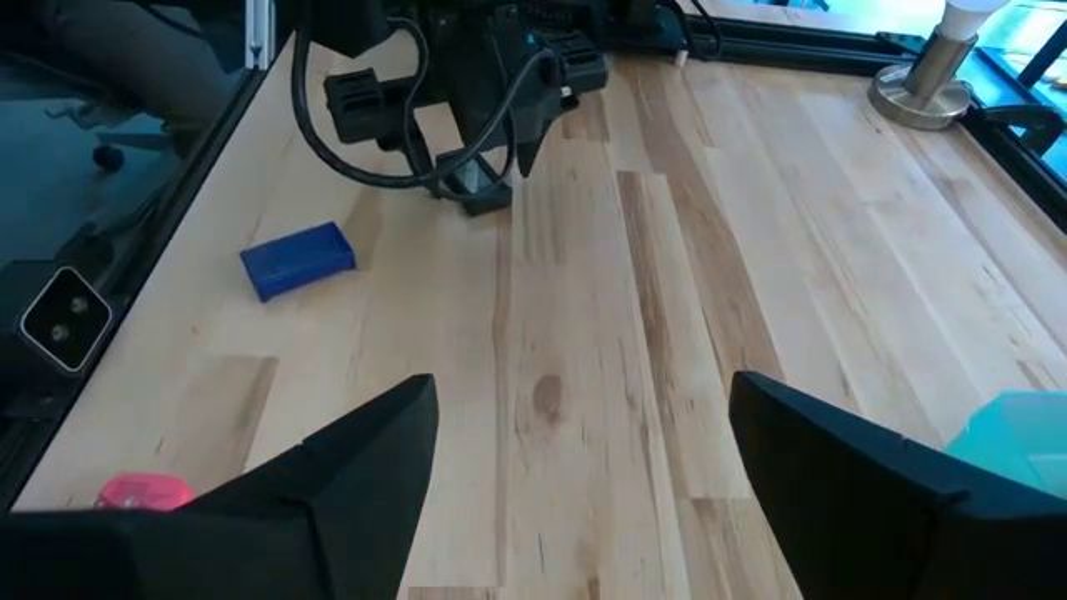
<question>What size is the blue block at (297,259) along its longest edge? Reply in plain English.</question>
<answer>6.0 cm or so.</answer>
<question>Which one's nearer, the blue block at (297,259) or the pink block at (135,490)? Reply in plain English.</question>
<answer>The closer one is the pink block.</answer>
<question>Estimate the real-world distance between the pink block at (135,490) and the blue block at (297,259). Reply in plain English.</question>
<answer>Around 15.9 cm.</answer>
